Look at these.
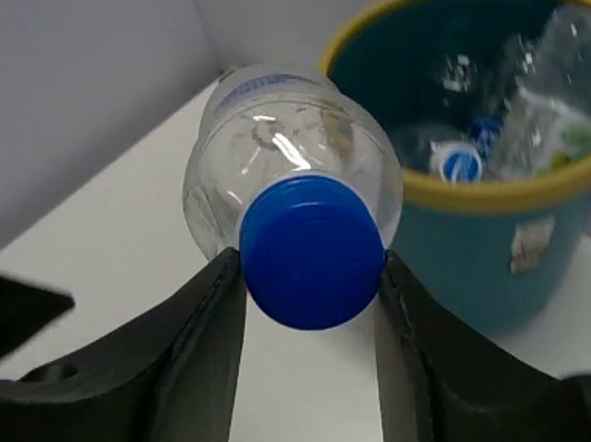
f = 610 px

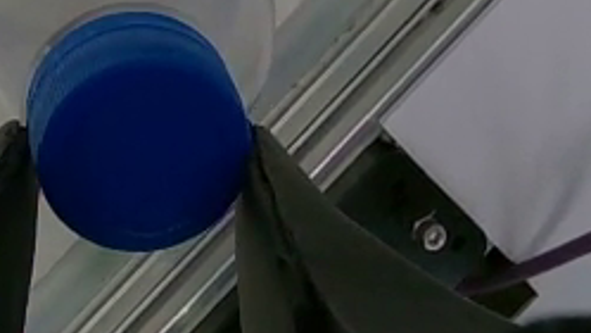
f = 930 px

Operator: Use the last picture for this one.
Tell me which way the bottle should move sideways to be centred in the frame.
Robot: right
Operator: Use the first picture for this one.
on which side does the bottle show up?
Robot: right
